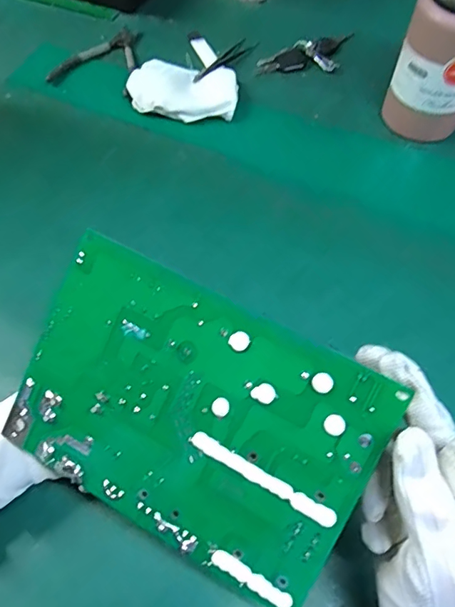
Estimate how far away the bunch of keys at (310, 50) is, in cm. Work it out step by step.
Edges: (257, 72), (353, 33)
Physical span ~ 13.6 cm
Span in pixels = sqrt((353 - 257)**2 + (72 - 33)**2) = 104 px
Focal length ~ 470 px
Depth = focal length * physical span / span in pixels = 470 * 13.6 / 104 = 61.5 cm
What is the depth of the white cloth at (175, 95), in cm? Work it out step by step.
Edges: (125, 86), (238, 99)
Physical span ~ 13.8 cm
Span in pixels = sqrt((238 - 125)**2 + (99 - 86)**2) = 114 px
Depth = focal length * physical span / span in pixels = 470 * 13.8 / 114 = 56.9 cm
